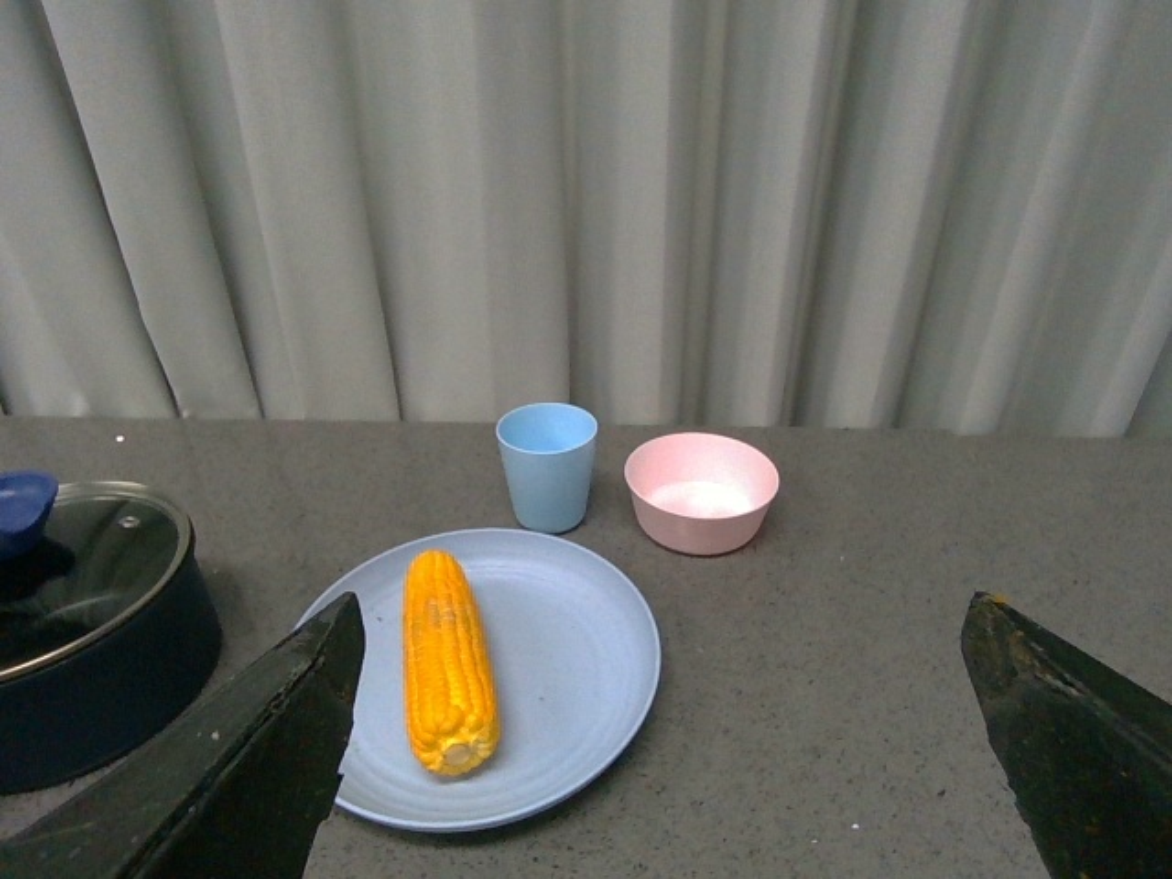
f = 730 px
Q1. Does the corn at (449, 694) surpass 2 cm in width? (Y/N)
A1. Y

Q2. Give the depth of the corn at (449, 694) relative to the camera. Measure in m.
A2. Approx. 0.376 m

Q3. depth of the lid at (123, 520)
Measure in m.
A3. Approx. 0.469 m

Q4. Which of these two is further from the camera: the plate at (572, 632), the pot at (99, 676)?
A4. The plate

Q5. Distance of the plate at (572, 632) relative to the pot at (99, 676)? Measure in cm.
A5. Approx. 26.3 cm

